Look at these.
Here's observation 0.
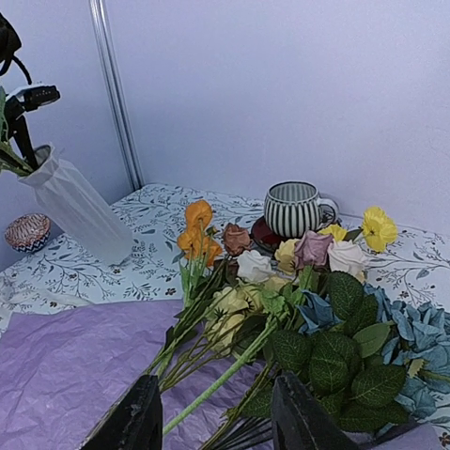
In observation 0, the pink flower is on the right.
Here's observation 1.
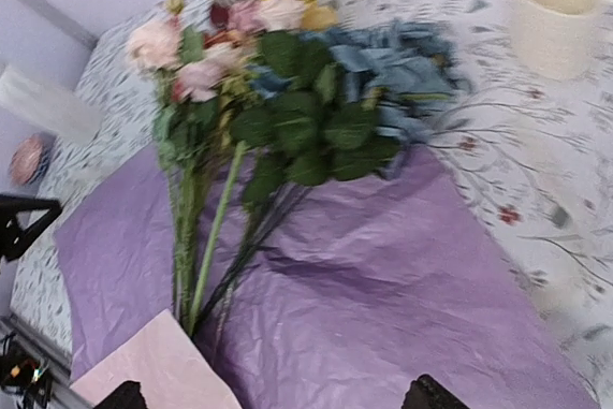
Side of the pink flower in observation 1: left.
